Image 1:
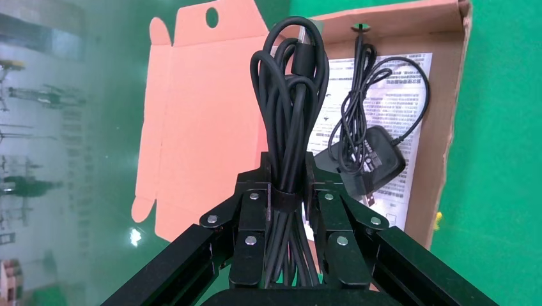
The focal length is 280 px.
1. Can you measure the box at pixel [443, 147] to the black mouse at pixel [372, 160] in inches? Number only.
2.3
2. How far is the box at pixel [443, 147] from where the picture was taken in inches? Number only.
9.2
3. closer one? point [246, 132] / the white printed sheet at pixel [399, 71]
white printed sheet at pixel [399, 71]
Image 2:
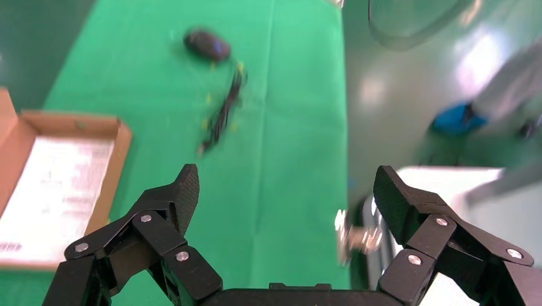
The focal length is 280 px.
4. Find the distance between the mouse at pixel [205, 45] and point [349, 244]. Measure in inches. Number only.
19.5
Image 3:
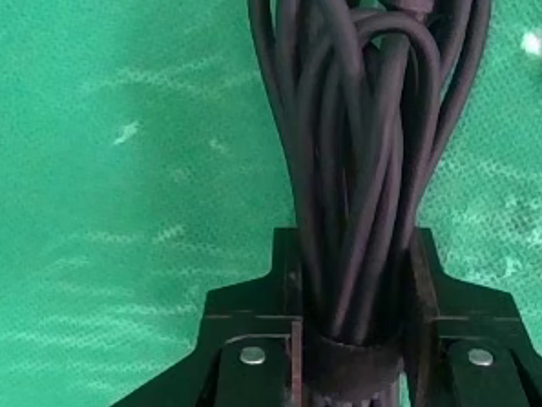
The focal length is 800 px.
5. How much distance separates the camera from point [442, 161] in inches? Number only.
6.3
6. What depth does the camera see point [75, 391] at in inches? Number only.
6.9
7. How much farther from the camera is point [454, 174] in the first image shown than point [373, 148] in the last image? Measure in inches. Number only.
3.7
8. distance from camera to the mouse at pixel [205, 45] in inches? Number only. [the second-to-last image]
23.8
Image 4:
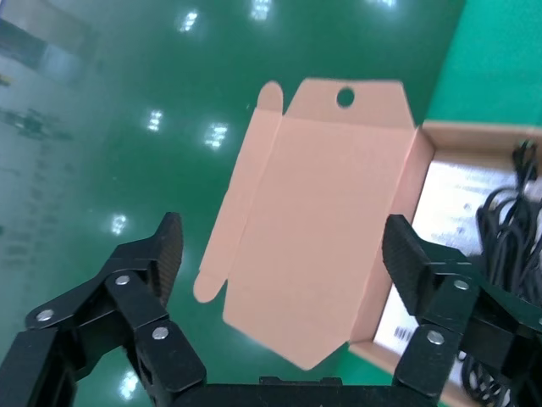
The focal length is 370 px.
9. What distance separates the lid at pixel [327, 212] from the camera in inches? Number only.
17.5
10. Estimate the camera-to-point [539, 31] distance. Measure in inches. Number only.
14.1
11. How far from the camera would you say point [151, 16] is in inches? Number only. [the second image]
26.8
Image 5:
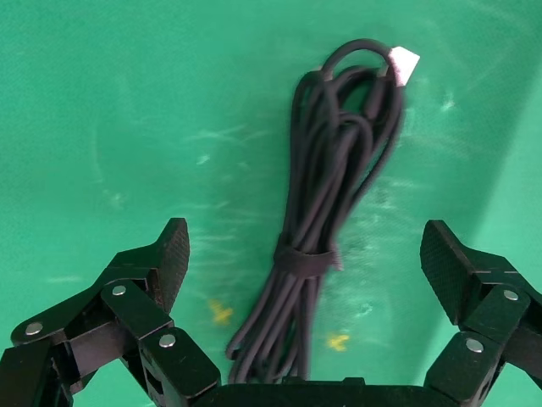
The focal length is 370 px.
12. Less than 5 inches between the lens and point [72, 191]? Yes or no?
No
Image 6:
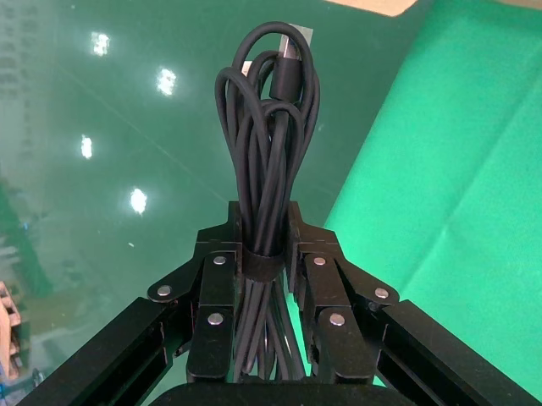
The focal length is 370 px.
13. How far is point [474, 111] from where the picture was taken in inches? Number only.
13.9
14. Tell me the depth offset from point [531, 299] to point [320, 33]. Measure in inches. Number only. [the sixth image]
3.2
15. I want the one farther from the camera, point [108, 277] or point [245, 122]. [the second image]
point [245, 122]
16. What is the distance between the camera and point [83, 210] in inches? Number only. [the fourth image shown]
34.0
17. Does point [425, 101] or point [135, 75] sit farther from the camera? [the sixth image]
point [135, 75]
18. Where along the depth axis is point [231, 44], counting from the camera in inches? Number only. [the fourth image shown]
25.7
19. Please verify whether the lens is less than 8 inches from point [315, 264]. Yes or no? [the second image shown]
No
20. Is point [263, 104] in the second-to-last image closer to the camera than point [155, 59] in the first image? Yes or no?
Yes
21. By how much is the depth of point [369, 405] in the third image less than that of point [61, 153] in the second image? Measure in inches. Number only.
13.6
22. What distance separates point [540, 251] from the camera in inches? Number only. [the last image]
13.4
